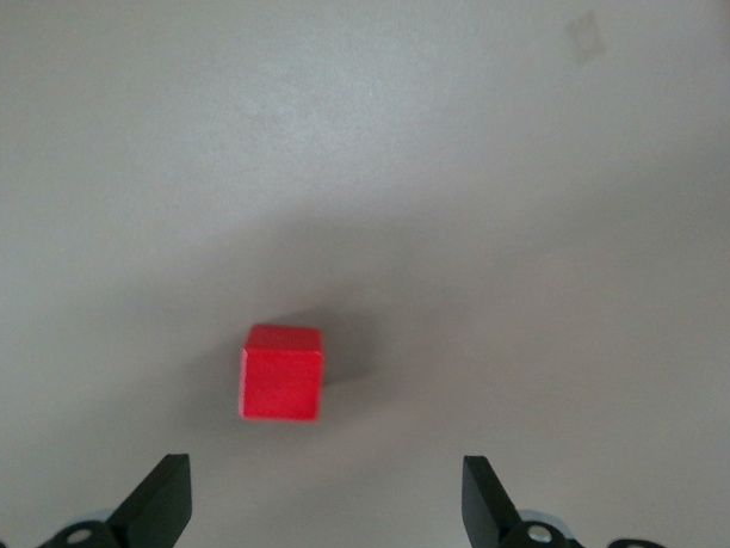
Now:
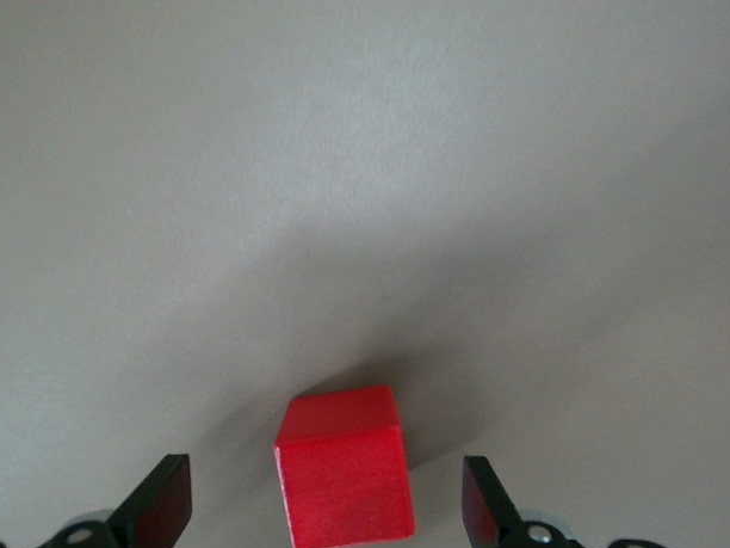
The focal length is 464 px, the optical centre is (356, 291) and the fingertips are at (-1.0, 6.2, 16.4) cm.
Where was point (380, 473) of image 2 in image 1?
[304, 379]
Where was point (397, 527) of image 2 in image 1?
[307, 413]
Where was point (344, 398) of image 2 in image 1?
[289, 330]
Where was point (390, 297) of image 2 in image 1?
[338, 265]
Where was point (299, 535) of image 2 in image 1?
[246, 406]
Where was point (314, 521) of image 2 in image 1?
[257, 399]
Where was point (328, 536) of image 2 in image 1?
[264, 410]
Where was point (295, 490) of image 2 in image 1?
[250, 377]
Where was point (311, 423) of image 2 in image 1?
[268, 340]
